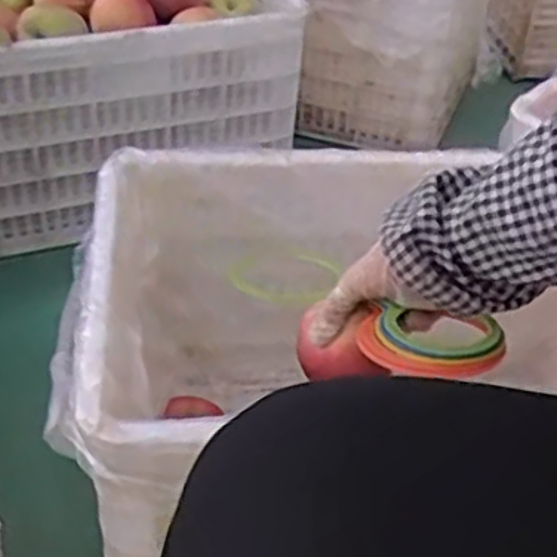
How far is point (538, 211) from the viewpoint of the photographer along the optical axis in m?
0.523

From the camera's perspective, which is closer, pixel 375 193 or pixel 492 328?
pixel 492 328

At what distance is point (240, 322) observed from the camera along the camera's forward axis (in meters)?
0.916

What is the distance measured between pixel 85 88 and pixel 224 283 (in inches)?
12.47

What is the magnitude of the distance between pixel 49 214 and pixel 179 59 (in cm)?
25.7

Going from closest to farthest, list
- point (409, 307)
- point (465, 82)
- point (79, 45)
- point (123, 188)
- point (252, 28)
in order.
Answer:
1. point (409, 307)
2. point (123, 188)
3. point (79, 45)
4. point (252, 28)
5. point (465, 82)

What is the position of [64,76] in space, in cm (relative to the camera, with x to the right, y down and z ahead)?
(-24.5, -23.1, 99.7)

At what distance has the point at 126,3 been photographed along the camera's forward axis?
1.107 metres

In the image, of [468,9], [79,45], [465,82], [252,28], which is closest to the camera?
[79,45]

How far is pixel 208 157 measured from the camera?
80.6 cm

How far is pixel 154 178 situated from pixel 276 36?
1.353ft

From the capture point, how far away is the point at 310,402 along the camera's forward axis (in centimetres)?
35.7

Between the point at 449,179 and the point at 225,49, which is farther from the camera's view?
the point at 225,49

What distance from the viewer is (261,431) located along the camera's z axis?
356mm

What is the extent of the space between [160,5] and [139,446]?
76.6cm

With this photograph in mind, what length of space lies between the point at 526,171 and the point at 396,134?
87.8 cm

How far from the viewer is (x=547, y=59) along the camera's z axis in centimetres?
161.4

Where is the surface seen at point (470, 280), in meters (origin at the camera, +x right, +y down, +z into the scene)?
(0.130, 0.002, 0.593)

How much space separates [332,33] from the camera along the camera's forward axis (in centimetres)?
131.5

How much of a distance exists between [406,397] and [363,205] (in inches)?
19.73

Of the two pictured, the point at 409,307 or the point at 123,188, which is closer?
the point at 409,307

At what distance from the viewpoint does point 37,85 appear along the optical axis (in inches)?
38.89

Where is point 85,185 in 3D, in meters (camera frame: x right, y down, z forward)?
(-0.249, -0.119, 1.119)
